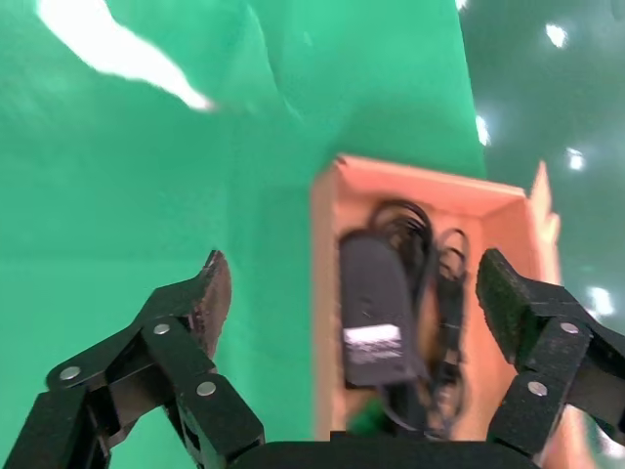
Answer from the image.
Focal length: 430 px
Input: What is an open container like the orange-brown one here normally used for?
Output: It is normally used for storing or shipping things.
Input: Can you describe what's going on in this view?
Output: A black two-fingered gripper is positioned over an open orange-brown box. Inside the box are a dark rounded block with a white label and some coiled black cables. The box rests on a shiny green surface, with a darker glossy area showing bright reflections on the right.
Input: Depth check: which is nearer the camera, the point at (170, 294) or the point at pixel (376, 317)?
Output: The point at (170, 294).
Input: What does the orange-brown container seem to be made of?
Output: Cardboard
